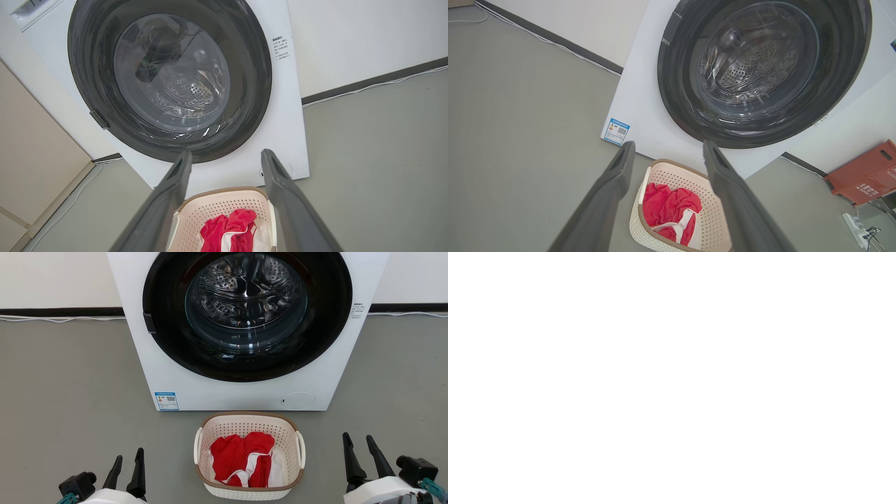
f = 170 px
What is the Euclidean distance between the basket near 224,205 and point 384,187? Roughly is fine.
Approx. 0.51 m

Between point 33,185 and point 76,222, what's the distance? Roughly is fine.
Approx. 0.46 m

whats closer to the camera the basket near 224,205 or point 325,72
The basket near 224,205

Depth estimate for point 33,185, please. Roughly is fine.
Approx. 1.10 m

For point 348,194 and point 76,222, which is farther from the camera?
Point 76,222

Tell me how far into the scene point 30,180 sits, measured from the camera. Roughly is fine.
Approx. 1.10 m

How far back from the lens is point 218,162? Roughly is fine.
Approx. 0.61 m

